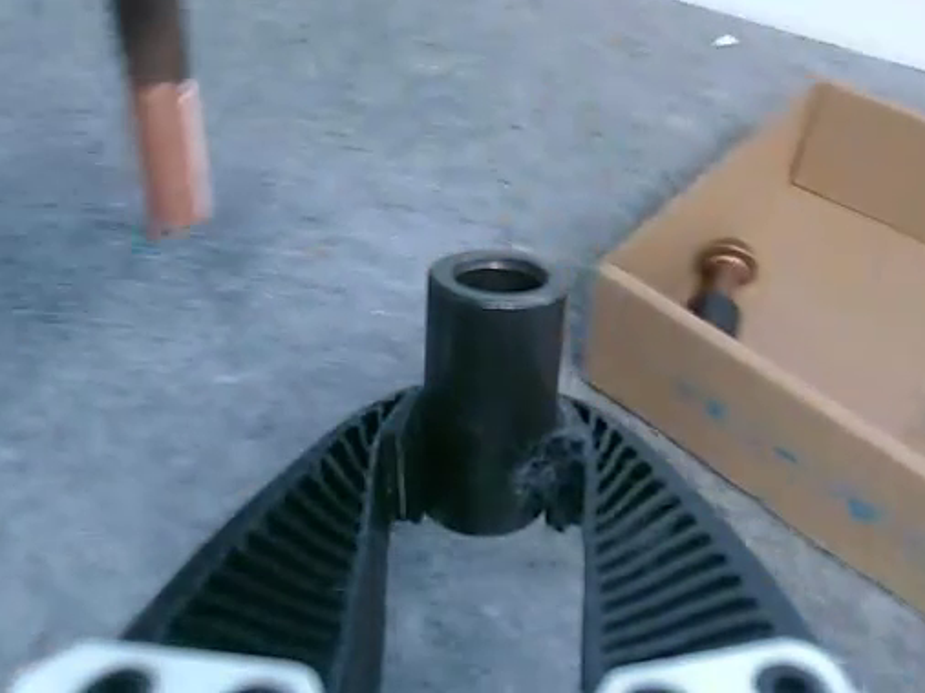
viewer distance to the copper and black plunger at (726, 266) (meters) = 0.294
